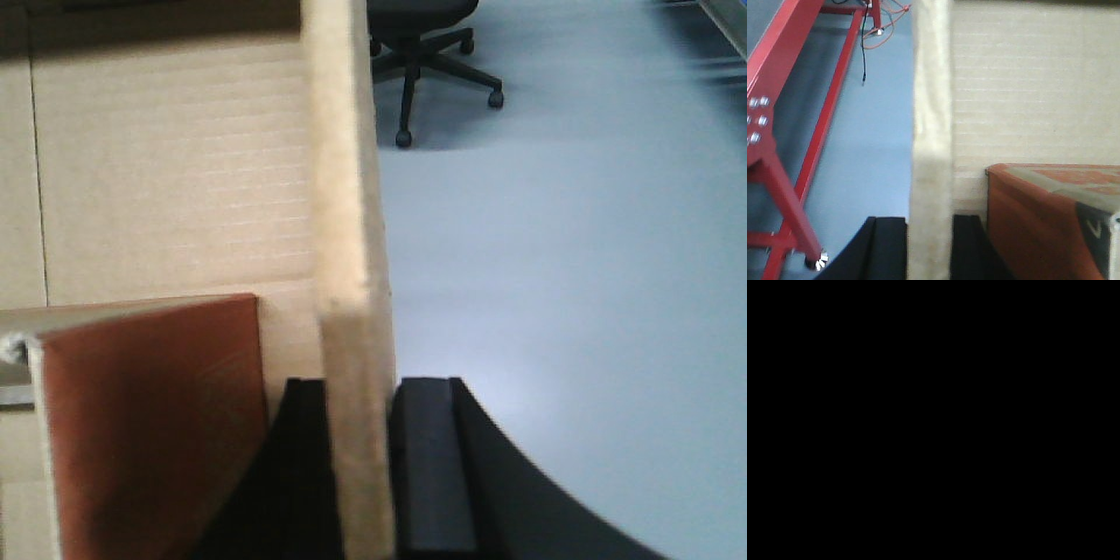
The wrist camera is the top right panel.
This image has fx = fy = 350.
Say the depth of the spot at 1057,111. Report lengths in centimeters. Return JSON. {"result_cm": 26.6}
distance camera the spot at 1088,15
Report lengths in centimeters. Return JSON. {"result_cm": 27.0}
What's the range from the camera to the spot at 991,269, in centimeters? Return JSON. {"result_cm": 8.7}
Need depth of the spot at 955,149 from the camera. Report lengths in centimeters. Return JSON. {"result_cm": 26.3}
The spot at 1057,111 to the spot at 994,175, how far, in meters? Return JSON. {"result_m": 0.075}
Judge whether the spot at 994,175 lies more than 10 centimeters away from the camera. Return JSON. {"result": true}
